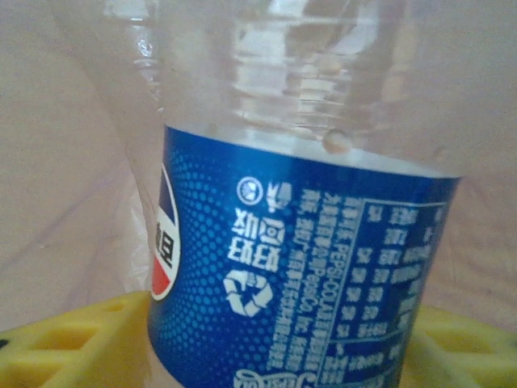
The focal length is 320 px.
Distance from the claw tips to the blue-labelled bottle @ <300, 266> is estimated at 1.7 in.
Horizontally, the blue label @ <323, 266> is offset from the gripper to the right.
